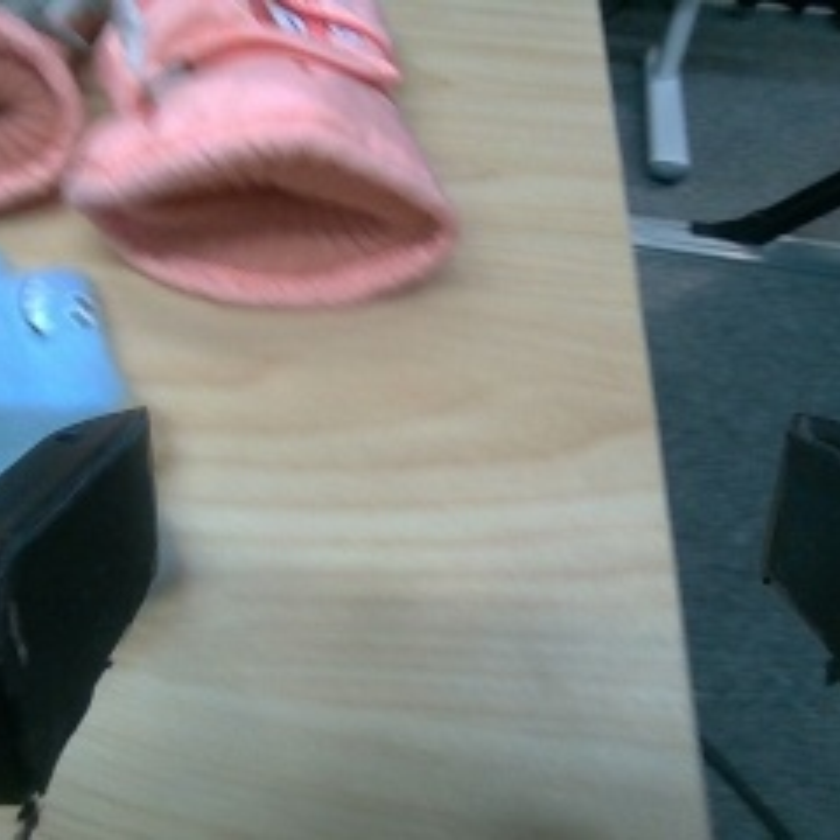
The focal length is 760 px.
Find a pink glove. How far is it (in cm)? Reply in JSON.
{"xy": [253, 183], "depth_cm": 18.1}
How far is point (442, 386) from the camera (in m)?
0.19
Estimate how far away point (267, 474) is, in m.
0.17
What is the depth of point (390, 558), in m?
0.15
